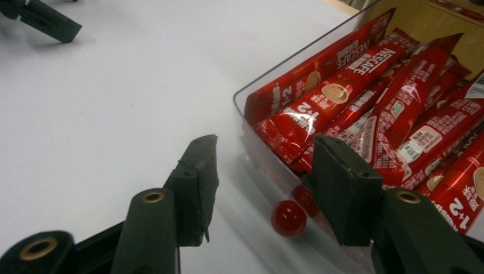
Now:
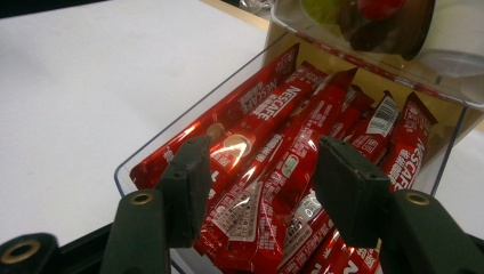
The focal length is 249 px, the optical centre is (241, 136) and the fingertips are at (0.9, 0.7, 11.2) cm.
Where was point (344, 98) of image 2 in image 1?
[445, 61]
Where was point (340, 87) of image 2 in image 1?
[443, 49]
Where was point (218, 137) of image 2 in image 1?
[315, 85]
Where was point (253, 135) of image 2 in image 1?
[350, 86]
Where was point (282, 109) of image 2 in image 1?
[377, 67]
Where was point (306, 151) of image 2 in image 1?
[410, 100]
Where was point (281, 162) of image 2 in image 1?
[389, 105]
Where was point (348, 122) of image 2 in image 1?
[445, 86]
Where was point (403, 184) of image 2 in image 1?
out of view
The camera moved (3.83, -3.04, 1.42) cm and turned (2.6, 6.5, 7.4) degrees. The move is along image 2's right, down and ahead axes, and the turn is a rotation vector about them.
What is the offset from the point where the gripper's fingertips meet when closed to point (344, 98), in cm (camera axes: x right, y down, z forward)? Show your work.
Same point in image 1: (445, 61)
Lens distortion: small
Without the rotation = (445, 61) rotated by (-2.6, -6.5, -7.4) degrees = (390, 57)
Disparity in x = 390 − 344 = 46 px
Pixels from centre = 390 − 241 = 149 px
Depth = (focal length × move right − pixels from centre × move ahead) ÷ disparity = (249 × 3.83 − 149 × 1.42) ÷ 46 = (953.67 − 211.58) ÷ 46 = 742.09 ÷ 46 = 16.1 cm
Right of the camera = (x − centre x) × depth ÷ focal length = (344 − 241) × 16.1 ÷ 249 = 6.7 cm
Down from the camera = (y − centre y) × depth ÷ focal length = (98 − 136) × 16.1 ÷ 249 = -2.5 cm
Offset = (right, down, depth) − fingertips = (6.7, -2.5, 16.1) − (0.9, 0.7, 11.2) = (5.8, -3.2, 4.9) cm
Is that point where the fingertips would close? no
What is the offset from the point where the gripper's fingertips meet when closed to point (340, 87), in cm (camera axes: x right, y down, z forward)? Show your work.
Same point in image 1: (443, 49)
Lens distortion: small
Without the rotation = (443, 49) rotated by (-2.6, -6.5, -7.4) degrees = (387, 46)
Disparity in x = 387 − 340 = 47 px
Pixels from centre = 387 − 241 = 146 px
Depth = (focal length × move right − pixels from centre × move ahead) ÷ disparity = (249 × 3.83 − 146 × 1.42) ÷ 47 = (953.67 − 207.32) ÷ 47 = 746.35 ÷ 47 = 15.9 cm
Right of the camera = (x − centre x) × depth ÷ focal length = (340 − 241) × 15.9 ÷ 249 = 6.3 cm
Down from the camera = (y − centre y) × depth ÷ focal length = (87 − 136) × 15.9 ÷ 249 = -3.1 cm
Offset = (right, down, depth) − fingertips = (6.3, -3.1, 15.9) − (0.9, 0.7, 11.2) = (5.4, -3.8, 4.7) cm
Is that point where the fingertips would close? no
